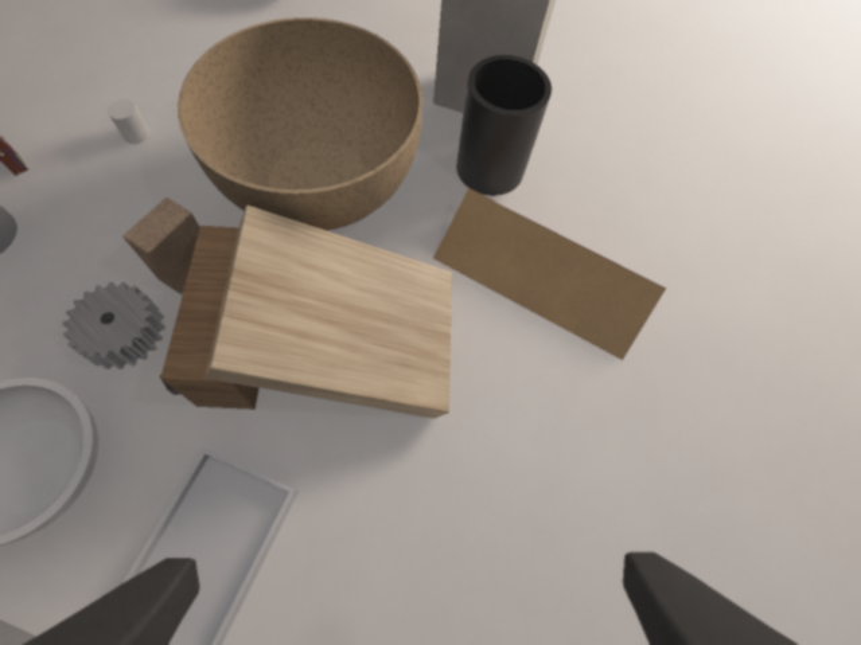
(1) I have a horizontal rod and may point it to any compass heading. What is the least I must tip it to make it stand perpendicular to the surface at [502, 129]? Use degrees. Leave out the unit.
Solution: 0
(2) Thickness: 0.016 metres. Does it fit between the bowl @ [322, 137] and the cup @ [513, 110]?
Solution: yes
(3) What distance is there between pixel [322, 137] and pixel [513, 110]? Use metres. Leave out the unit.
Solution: 0.161
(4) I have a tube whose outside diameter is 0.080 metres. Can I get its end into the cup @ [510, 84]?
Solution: no
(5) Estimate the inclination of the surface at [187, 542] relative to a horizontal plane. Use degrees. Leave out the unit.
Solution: 0
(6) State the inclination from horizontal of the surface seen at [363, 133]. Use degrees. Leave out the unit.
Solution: 46
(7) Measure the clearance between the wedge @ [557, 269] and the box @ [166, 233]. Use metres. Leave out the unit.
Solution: 0.151
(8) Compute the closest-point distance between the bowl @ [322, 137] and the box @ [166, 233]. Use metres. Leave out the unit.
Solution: 0.022
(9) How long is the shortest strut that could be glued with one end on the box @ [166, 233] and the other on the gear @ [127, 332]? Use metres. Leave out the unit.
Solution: 0.015
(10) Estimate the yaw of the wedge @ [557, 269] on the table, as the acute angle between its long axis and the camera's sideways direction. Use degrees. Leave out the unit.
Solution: 31
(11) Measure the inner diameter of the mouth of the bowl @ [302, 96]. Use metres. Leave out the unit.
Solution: 0.146
